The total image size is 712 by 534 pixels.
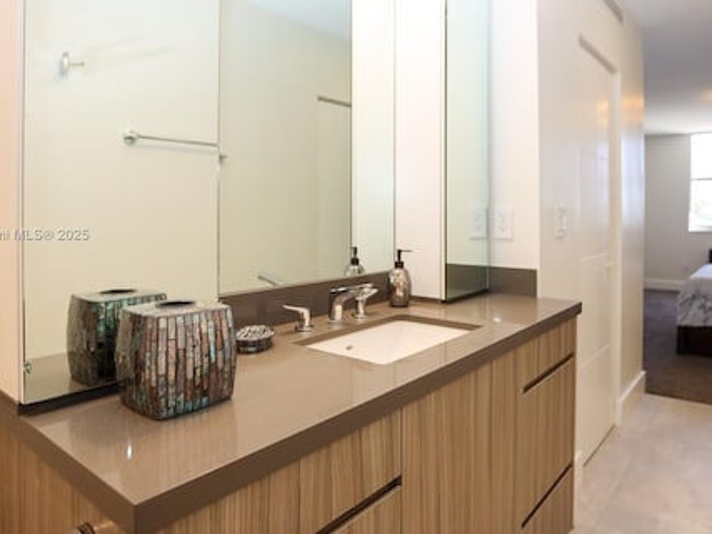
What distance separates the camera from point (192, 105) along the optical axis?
1.25 metres

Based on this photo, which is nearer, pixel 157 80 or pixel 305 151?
pixel 157 80

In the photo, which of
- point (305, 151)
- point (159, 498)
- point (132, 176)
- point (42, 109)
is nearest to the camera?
point (159, 498)

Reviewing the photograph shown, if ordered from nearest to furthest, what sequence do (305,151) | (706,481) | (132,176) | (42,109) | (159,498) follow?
(159,498) → (42,109) → (132,176) → (305,151) → (706,481)

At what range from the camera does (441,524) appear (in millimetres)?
1041

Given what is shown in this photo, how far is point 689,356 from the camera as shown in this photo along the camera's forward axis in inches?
157

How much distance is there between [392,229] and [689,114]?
5549mm

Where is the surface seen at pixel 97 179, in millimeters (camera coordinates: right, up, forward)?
(-512, 180, 1061)

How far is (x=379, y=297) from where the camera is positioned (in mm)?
1797

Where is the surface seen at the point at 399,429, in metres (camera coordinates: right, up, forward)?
(0.08, -0.28, 0.90)

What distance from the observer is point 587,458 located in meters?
2.35

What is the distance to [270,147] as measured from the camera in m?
1.56

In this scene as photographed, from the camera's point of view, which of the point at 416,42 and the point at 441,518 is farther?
the point at 416,42

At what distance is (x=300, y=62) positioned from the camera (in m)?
1.63

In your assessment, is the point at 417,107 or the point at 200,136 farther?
the point at 417,107

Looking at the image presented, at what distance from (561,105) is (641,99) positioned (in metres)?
1.58

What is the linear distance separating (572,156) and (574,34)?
0.54m

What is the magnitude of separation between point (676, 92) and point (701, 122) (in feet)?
6.49

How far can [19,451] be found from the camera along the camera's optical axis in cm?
88

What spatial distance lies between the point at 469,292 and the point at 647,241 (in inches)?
280

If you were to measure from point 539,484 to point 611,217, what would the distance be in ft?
5.68

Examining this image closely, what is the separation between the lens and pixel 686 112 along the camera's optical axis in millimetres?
5433

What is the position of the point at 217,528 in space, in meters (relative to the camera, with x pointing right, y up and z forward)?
(-0.16, -0.31, 0.65)
